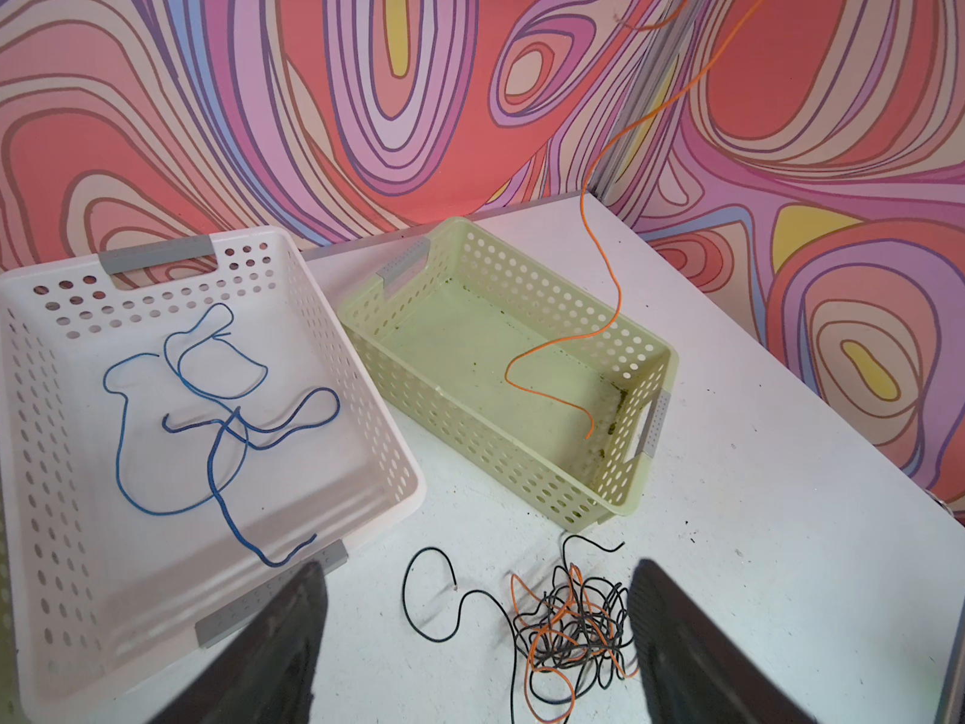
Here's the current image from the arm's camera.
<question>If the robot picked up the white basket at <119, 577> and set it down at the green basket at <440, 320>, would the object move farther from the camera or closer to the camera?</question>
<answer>farther</answer>
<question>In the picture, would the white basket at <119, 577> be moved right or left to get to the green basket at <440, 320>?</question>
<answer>right</answer>
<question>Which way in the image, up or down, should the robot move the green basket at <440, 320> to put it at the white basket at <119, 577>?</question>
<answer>down</answer>
